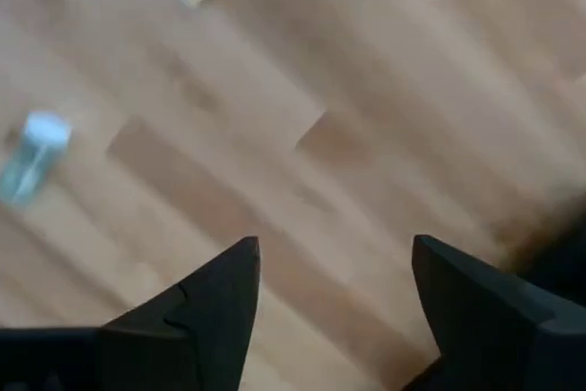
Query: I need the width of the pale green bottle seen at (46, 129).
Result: Approximately 2.8 centimeters.
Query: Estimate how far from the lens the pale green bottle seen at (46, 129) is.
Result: Close to 26.4 centimeters.
